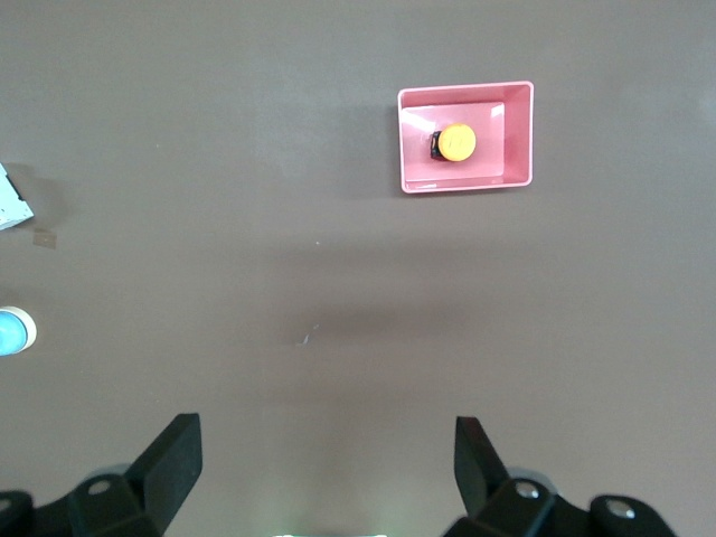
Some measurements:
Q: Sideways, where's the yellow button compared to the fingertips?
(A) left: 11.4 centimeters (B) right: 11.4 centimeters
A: B
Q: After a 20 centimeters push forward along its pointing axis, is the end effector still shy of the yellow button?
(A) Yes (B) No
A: A
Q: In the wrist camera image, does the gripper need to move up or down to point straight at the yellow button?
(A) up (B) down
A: A
